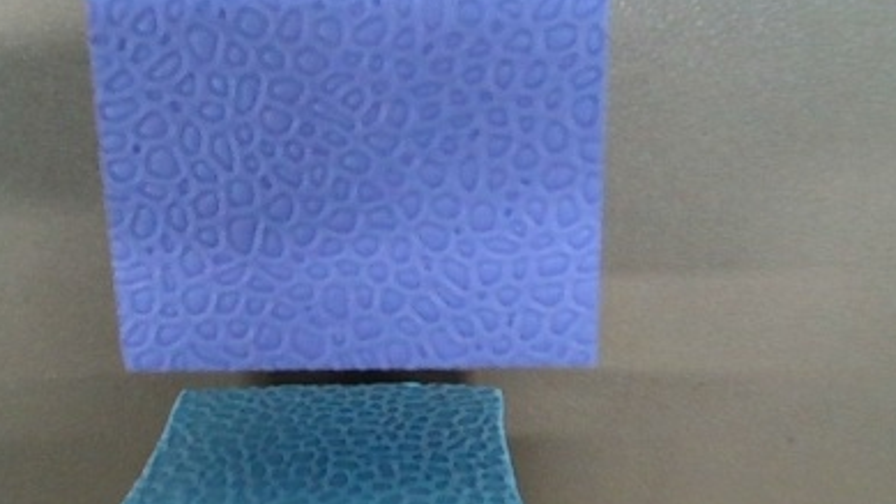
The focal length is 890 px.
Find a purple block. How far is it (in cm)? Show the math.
Pixel: (348, 58)
Edges: (98, 123), (602, 112)
Size in pixels = √((602 − 98)² + (123 − 112)²) = 504 px
Real size ≈ 5.9 cm
Distance = focal length × real size / size in pixels = 890 × 5.9 / 504 = 10.4 cm
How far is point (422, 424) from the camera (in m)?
0.153
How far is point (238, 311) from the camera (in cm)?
11.2
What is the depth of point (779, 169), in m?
0.167
